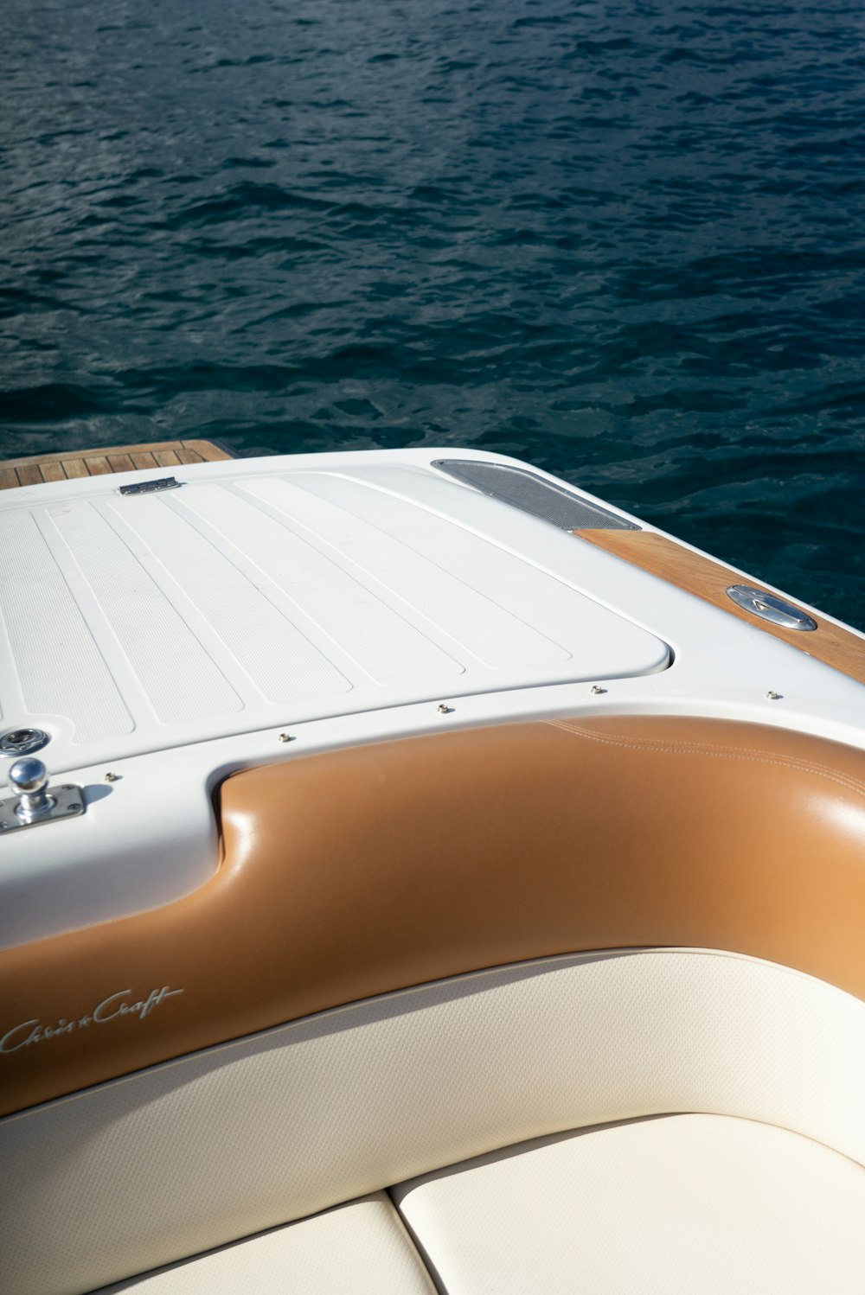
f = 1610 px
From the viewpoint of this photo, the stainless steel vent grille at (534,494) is 282 centimeters away.
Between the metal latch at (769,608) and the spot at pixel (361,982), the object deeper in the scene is the metal latch at (769,608).
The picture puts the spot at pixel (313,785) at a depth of 190 centimeters.
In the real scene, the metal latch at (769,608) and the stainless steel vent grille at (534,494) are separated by 53 centimeters, point to point.
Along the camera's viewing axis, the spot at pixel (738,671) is 215 centimeters out.
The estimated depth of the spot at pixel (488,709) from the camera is 201 centimeters.
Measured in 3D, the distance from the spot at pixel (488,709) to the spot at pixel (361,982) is 37 centimeters.
